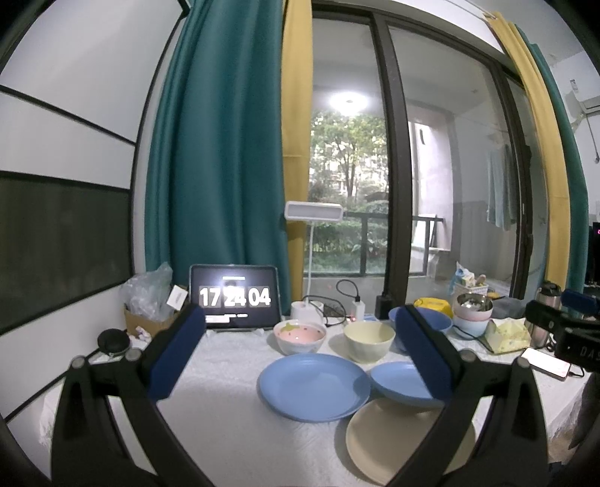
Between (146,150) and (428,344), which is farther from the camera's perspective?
(146,150)

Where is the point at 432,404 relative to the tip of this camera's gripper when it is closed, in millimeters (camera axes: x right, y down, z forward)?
(194, 199, 94)

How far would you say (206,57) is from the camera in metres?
0.508

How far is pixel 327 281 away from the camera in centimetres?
81.9

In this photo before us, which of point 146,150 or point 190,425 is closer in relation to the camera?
point 190,425

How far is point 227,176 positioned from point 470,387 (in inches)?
25.98

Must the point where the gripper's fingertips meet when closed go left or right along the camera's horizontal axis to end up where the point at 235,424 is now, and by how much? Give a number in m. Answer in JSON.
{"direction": "left", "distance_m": 0.092}

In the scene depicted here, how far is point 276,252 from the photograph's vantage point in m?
0.641

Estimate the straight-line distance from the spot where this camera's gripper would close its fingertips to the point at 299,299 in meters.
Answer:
0.563

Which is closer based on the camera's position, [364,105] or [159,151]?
[159,151]

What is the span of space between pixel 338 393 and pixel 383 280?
569 millimetres

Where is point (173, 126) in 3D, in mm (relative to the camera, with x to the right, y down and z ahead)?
(-373, -346, 554)

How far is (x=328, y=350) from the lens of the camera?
0.502 metres

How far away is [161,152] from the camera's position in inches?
21.39

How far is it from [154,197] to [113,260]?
21.6cm

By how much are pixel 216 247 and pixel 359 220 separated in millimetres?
491

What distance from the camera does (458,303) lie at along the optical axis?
48.6cm

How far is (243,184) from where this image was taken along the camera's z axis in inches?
24.46

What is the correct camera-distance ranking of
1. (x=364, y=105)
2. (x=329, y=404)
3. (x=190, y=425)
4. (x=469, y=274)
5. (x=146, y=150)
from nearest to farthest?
1. (x=190, y=425)
2. (x=329, y=404)
3. (x=146, y=150)
4. (x=469, y=274)
5. (x=364, y=105)

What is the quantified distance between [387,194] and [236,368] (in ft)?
2.415

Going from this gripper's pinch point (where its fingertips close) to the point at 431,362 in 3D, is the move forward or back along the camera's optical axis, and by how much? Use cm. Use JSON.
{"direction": "back", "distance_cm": 6.2}

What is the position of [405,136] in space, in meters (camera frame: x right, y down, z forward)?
(0.393, -0.384, 0.709)

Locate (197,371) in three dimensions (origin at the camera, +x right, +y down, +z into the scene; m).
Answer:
(-0.198, 0.256, 0.371)

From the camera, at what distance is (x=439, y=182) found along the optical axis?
0.757 metres

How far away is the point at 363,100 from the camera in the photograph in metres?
0.745

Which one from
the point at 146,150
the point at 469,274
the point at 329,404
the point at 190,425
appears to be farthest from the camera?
the point at 469,274

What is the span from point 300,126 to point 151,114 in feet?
1.463
